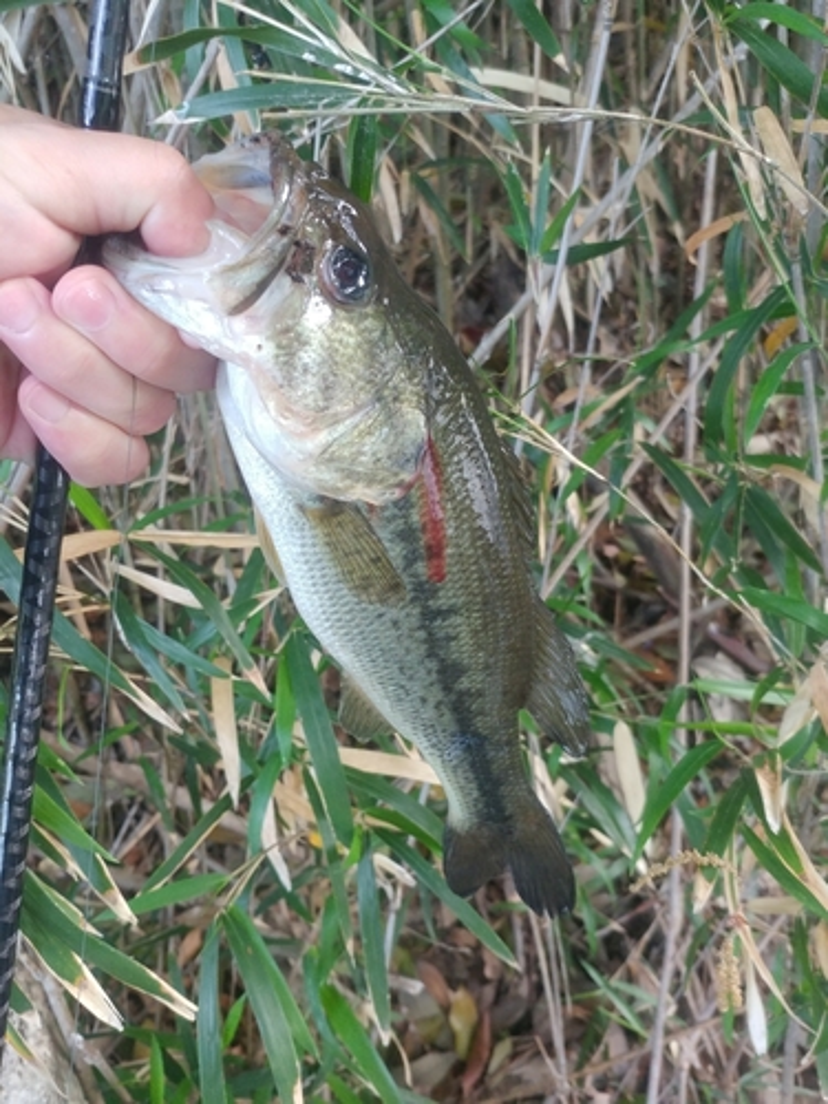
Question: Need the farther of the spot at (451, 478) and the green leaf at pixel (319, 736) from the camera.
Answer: the green leaf at pixel (319, 736)

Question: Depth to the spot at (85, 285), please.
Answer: approximately 44.7cm

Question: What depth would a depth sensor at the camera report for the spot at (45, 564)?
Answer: approximately 45.6cm

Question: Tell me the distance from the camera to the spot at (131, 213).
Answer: approximately 44.7cm

